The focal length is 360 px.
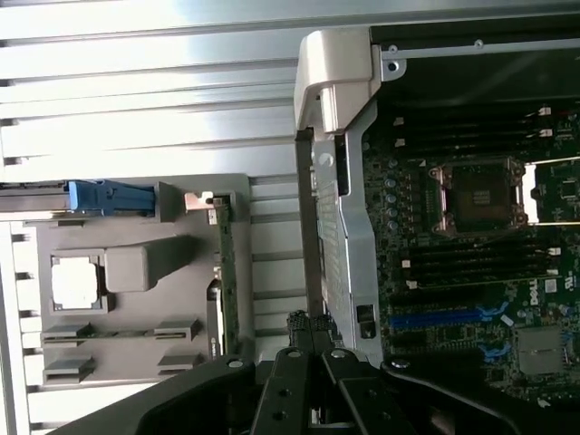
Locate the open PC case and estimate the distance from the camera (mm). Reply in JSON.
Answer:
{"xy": [342, 227], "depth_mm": 211}

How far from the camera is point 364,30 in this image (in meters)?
0.20

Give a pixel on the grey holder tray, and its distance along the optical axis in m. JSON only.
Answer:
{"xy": [169, 258], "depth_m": 0.280}

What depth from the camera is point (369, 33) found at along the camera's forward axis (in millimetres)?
199

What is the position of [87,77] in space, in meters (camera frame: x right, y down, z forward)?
(-0.208, -0.149, 0.365)

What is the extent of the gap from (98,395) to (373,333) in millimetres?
325

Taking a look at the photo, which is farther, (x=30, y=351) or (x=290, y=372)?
(x=30, y=351)

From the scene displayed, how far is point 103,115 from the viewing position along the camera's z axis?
14.41 inches

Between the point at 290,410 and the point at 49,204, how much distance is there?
0.21m

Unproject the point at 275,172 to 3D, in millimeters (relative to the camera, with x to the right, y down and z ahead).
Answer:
(-13, -51, 368)

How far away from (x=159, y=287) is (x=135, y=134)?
0.16 m

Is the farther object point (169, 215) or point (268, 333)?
point (268, 333)

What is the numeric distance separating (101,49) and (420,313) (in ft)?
1.39

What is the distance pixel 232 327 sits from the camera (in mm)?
318

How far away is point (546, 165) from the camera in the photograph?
1.170 ft

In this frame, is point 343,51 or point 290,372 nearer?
point 290,372

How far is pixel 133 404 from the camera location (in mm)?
80

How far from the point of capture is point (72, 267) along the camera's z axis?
0.35 meters

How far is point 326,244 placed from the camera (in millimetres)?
297
